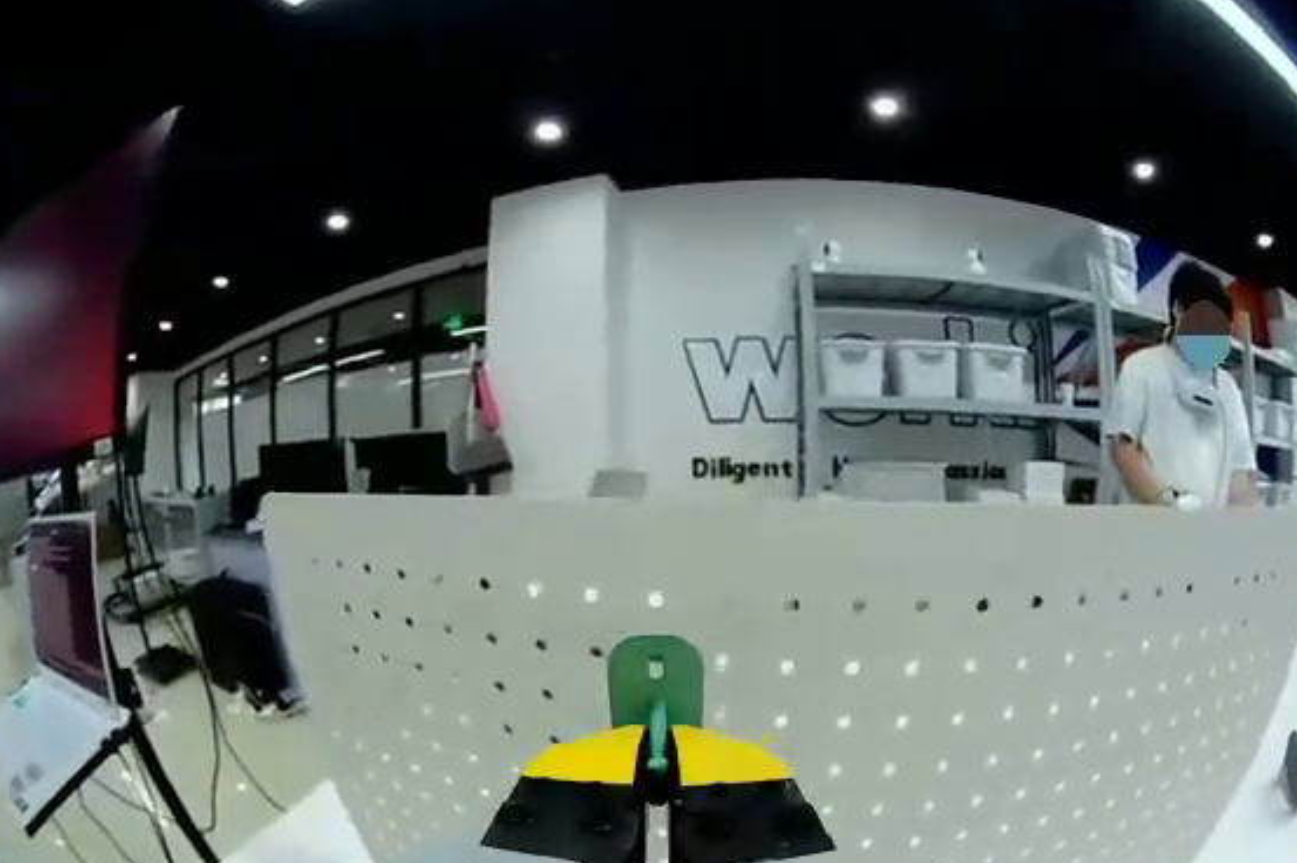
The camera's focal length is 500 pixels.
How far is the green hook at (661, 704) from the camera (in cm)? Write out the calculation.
True size ≈ 2.4 cm
Opposite edges: (610, 704), (700, 704)
Size in the image = 700 - 610 = 90 px
Depth = focal length · true size / size in the image = 500 · 2.4 / 90 = 13.3 cm
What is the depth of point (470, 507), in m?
0.204
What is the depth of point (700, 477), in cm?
265.1
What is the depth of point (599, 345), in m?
2.394
